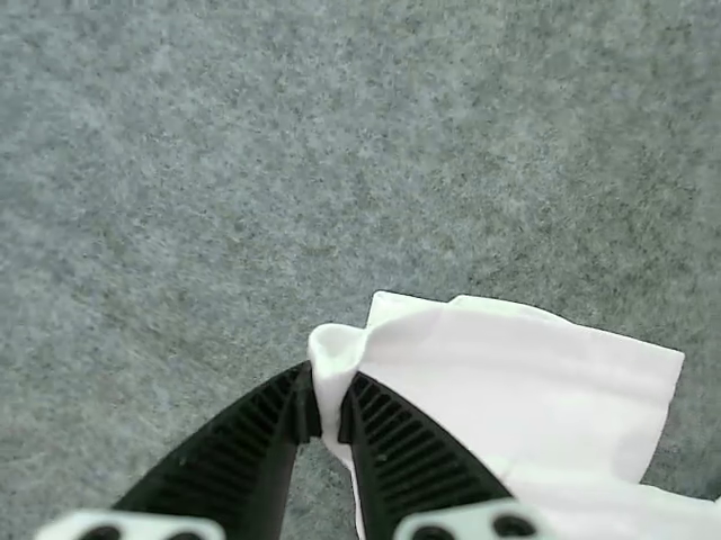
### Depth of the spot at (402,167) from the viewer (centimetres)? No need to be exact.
about 18 cm

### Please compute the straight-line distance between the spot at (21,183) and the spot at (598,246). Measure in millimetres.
about 199 mm

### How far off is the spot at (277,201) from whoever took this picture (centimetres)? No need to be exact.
about 17 cm

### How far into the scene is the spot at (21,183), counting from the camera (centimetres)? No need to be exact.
about 17 cm

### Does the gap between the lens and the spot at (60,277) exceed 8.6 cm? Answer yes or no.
yes

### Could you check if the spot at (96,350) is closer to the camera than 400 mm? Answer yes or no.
yes

